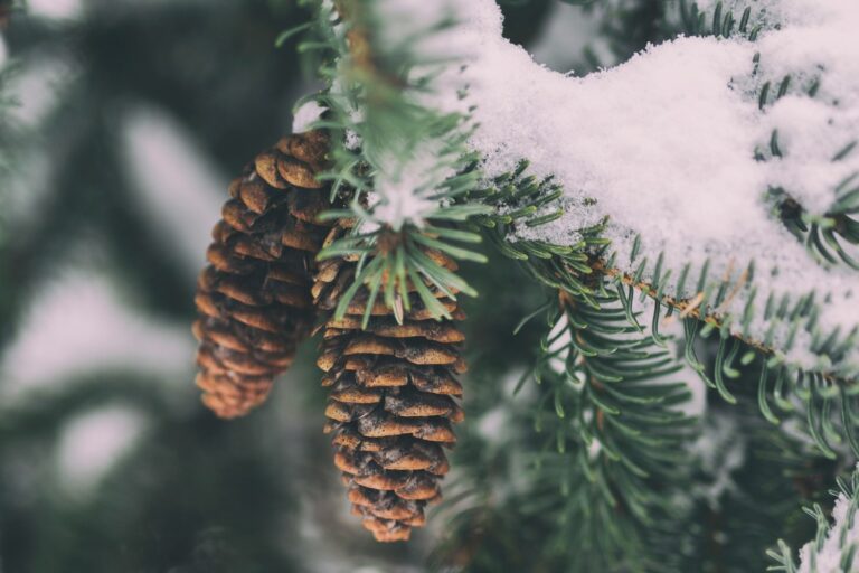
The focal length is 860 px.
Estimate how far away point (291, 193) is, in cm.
26.3
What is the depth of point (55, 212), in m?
0.370
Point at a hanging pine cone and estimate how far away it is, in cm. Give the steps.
Position in the image: (389, 400)
Opposite edges: (336, 227), (403, 538)
Size in pixels = sqrt((403 - 336)^2 + (538 - 227)^2) = 318 px
Actual size ≈ 9.5 cm
Distance = focal length * actual size / size in pixels = 860 * 9.5 / 318 = 25.7 cm
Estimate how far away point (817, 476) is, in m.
0.309
